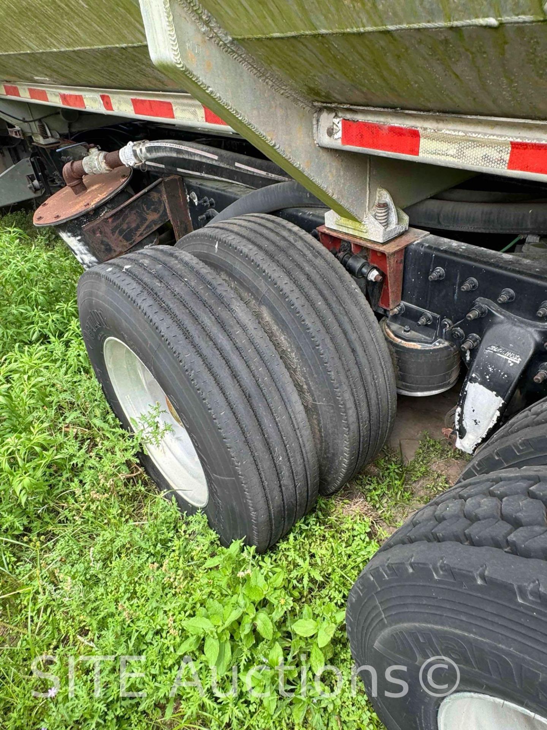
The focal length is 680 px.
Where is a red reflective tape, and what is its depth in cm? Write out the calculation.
Position in the image: (381, 137)
Endpoints: (342, 130), (419, 143)
Span in the image = √((419 − 342)² + (143 − 130)²) = 78 px
True span ≈ 14.8 cm
Distance = focal length × true span / span in the image = 680 × 14.8 / 78 = 129.0 cm
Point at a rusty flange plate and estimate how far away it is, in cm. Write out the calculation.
Position in the image: (83, 200)
Endpoints: (33, 222), (132, 172)
Span in the image = √((132 − 33)² + (222 − 172)²) = 111 px
True span ≈ 41.9 cm
Distance = focal length × true span / span in the image = 680 × 41.9 / 111 = 256.7 cm
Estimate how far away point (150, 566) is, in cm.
162.6
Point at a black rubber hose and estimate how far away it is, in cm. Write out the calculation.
Position in the image: (215, 161)
Endpoints: (144, 145), (286, 177)
Span in the image = √((286 − 144)² + (177 − 145)²) = 146 px
True span ≈ 42.1 cm
Distance = focal length × true span / span in the image = 680 × 42.1 / 146 = 196.1 cm
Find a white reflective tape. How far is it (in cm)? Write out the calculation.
Position in the image: (465, 149)
Endpoints: (420, 142), (508, 155)
Span in the image = √((508 − 420)² + (155 − 142)²) = 89 px
True span ≈ 15.6 cm
Distance = focal length × true span / span in the image = 680 × 15.6 / 89 = 119.2 cm
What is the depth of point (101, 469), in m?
1.88
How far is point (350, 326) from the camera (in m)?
1.59
